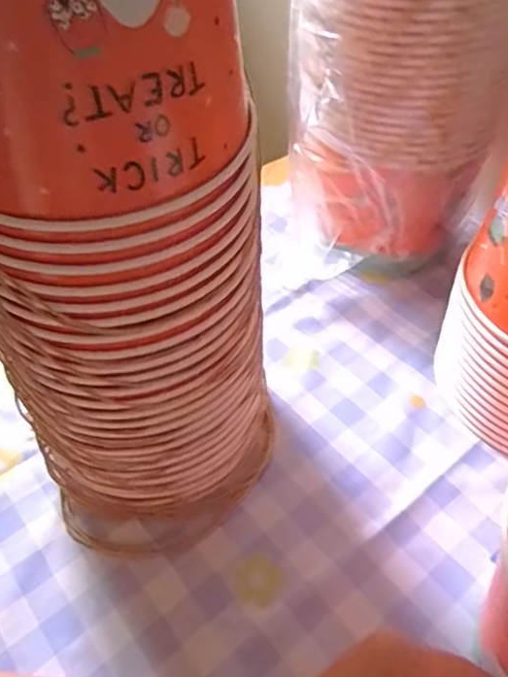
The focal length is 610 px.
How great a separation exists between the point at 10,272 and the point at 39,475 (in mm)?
212

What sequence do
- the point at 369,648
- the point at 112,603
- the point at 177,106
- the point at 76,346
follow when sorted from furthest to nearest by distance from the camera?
the point at 112,603 > the point at 76,346 > the point at 369,648 > the point at 177,106

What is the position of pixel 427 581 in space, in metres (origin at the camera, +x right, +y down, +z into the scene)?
(0.107, 0.149, 0.401)

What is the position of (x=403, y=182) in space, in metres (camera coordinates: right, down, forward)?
(0.117, -0.123, 0.477)

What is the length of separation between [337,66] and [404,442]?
0.909 ft

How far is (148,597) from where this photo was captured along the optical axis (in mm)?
390

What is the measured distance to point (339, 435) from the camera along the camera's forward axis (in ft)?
1.546

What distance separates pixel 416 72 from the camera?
0.414 metres

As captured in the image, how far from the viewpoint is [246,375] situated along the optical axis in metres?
0.394

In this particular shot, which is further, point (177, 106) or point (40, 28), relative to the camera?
point (177, 106)

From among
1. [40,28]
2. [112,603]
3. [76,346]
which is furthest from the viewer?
[112,603]

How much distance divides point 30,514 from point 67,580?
54 millimetres

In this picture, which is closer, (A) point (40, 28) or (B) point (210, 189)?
(A) point (40, 28)

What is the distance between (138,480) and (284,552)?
4.07 inches

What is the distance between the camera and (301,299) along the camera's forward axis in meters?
0.565

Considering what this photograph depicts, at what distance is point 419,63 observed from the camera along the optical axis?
0.410m

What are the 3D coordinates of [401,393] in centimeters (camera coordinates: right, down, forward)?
(11.6, 4.3, 49.7)

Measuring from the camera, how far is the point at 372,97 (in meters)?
0.430

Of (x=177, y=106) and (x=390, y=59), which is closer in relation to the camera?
(x=177, y=106)

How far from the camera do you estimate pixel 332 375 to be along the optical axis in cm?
51.2

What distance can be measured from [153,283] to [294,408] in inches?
8.82

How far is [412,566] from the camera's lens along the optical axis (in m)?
0.406

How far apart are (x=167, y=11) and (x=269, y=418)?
1.047 ft
